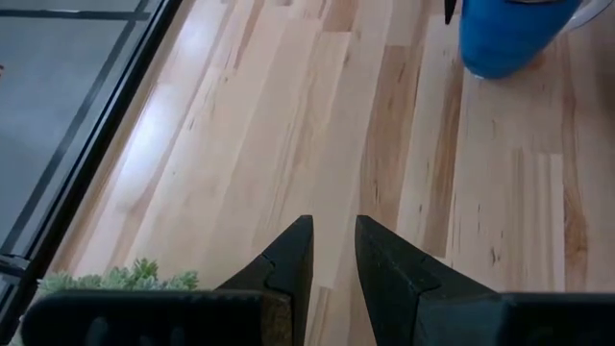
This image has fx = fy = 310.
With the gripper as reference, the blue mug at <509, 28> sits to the right.
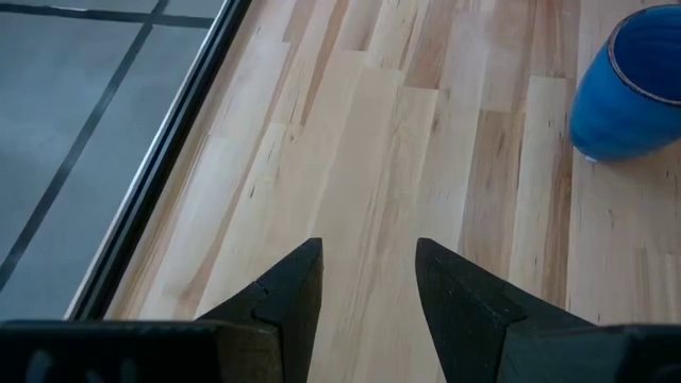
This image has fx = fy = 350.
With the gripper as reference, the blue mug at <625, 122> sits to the right.
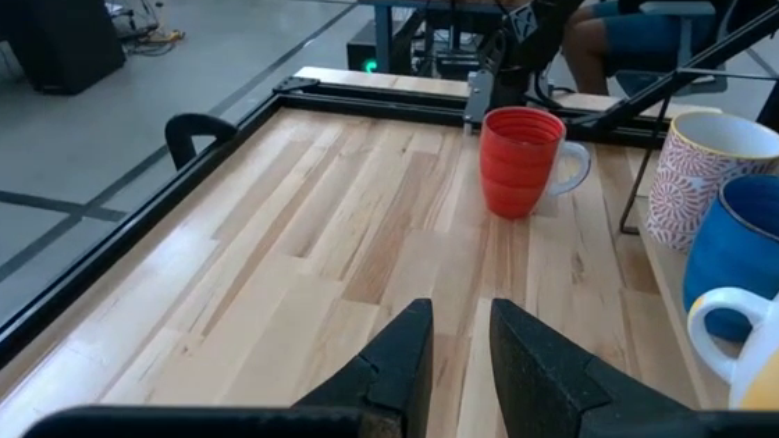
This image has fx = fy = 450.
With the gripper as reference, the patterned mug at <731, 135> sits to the right.
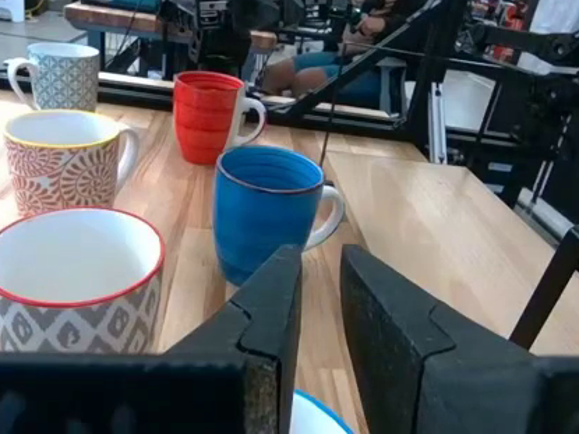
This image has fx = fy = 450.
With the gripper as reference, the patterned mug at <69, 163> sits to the left.
